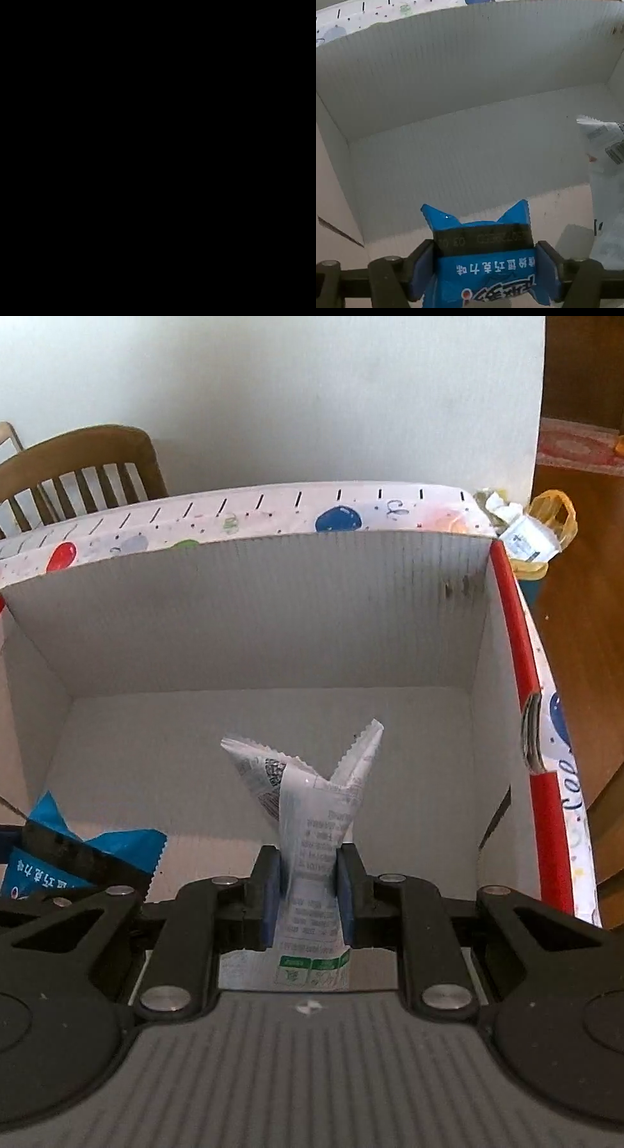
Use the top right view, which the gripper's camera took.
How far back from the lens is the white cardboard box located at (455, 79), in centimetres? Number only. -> 22.2
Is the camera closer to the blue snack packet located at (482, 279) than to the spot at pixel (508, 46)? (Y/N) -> Y
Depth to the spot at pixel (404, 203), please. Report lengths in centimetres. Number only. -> 21.5
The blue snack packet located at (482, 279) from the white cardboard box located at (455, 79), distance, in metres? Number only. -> 0.154
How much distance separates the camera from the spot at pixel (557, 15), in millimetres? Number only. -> 193
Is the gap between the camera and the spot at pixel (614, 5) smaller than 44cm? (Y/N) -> Y
